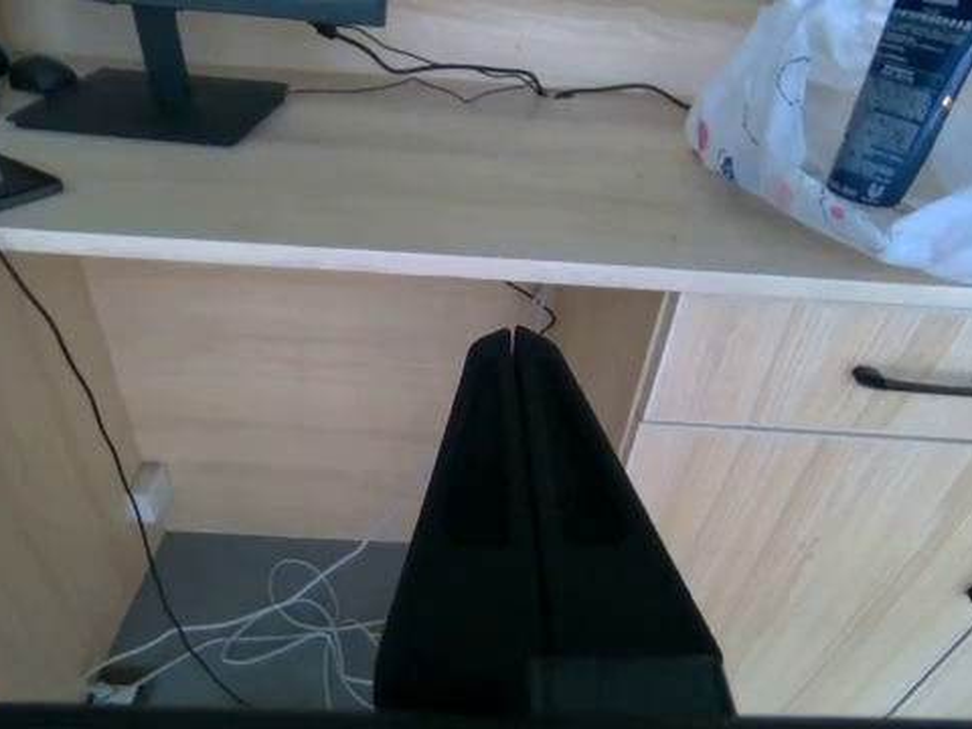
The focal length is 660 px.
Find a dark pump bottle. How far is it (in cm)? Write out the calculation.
Position in the image: (936, 33)
Opposite edges: (870, 71), (949, 112)
Size in pixels = sqrt((949 - 870)^2 + (112 - 71)^2) = 89 px
Real size: about 6.9 cm
Distance = focal length * real size / size in pixels = 660 * 6.9 / 89 = 51.2 cm
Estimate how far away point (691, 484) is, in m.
0.663
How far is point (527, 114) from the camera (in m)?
0.781
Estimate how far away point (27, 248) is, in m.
0.476
